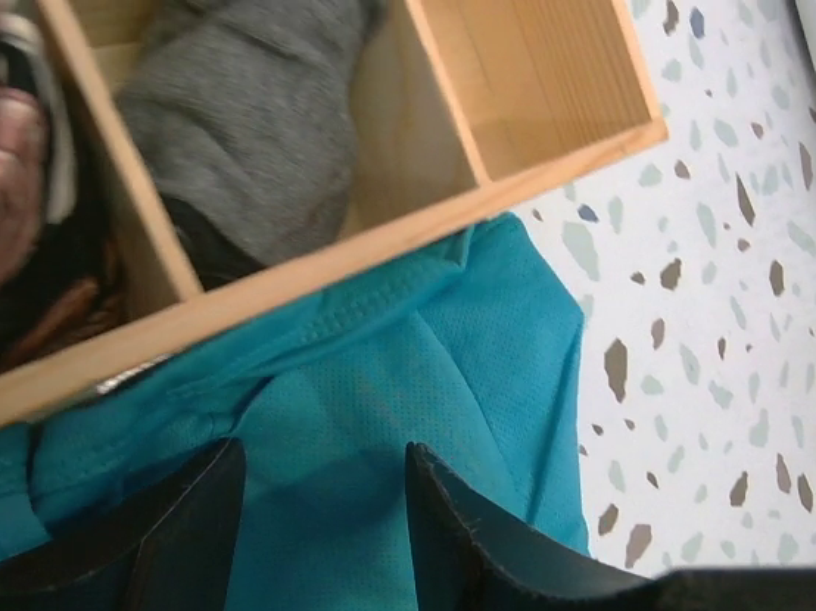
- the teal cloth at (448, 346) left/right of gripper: Right.
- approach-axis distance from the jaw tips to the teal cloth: 3 centimetres.
